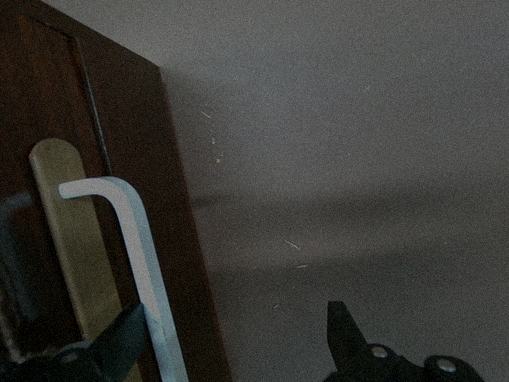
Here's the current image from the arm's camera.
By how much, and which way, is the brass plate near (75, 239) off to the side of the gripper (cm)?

left by 7.3

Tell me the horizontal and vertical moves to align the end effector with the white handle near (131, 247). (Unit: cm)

left by 4.3 / up by 4.2

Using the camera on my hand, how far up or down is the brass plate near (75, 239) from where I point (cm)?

up by 4.4

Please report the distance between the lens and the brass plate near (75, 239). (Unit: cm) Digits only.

14.1

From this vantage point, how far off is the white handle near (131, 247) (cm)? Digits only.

13.2

